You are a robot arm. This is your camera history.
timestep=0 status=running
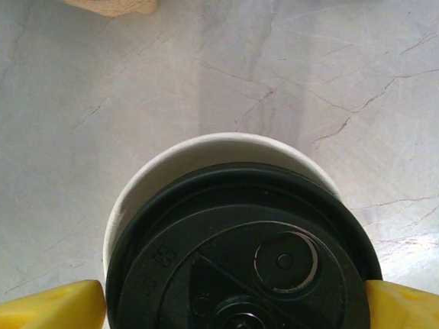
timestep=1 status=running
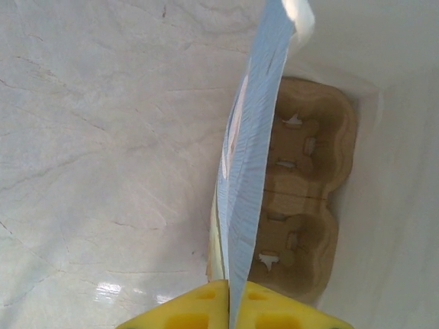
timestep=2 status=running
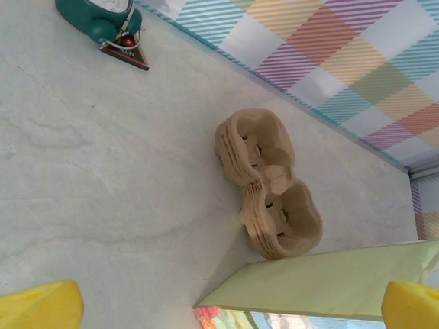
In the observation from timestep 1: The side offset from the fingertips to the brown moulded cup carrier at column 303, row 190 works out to 7 centimetres right.
